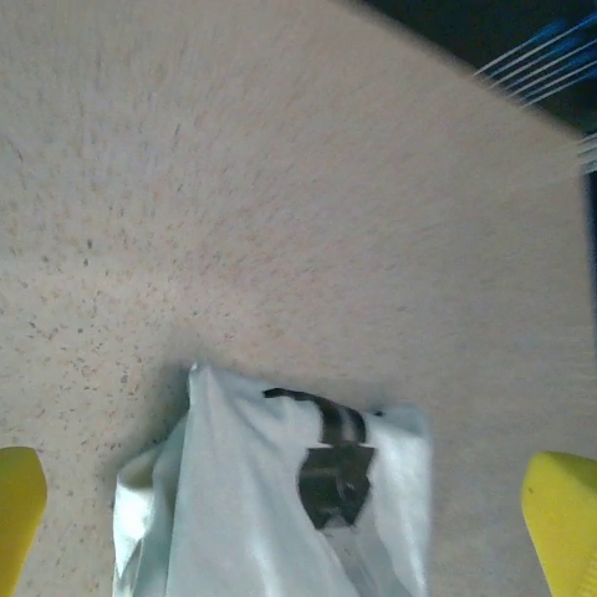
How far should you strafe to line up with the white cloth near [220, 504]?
left: 33 mm
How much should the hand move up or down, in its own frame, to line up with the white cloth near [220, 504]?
down: 151 mm
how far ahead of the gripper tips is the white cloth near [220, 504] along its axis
approx. 119 mm
